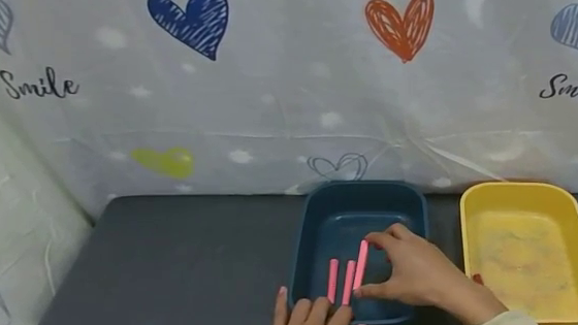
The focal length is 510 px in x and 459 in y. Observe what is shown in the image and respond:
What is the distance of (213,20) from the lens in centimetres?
56.2

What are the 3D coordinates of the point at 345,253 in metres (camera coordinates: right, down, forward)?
(0.072, 0.133, 0.680)

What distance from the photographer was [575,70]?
1.780 ft

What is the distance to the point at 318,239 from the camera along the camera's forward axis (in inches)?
27.83

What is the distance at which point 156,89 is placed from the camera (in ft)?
2.17

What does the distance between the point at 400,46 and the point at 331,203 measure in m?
0.30

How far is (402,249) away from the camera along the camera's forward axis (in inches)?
20.98

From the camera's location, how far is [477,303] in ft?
1.51

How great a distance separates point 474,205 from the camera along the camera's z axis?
70.4 cm

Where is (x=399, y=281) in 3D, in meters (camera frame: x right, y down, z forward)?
(0.112, 0.138, 0.520)

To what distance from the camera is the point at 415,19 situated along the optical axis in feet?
1.75

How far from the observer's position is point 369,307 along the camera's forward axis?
2.073 ft

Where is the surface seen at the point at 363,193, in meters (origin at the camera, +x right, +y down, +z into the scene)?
(0.107, 0.050, 0.757)
